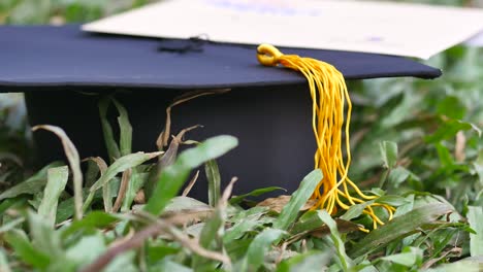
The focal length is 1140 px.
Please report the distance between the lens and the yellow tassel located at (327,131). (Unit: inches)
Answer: 28.7 in
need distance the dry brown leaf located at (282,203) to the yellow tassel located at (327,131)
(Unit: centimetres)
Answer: 5.6 cm
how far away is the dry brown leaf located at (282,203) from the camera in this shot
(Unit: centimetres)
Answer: 73.9 cm
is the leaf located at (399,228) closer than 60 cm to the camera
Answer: Nope
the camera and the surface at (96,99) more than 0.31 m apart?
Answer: Yep
